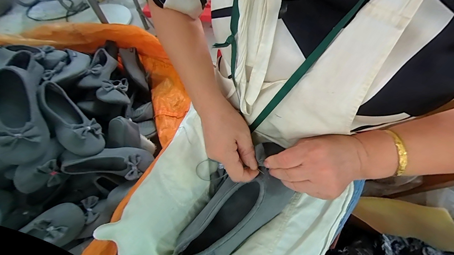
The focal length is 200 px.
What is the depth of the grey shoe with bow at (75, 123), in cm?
54.5
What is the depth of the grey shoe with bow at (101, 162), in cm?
55.6
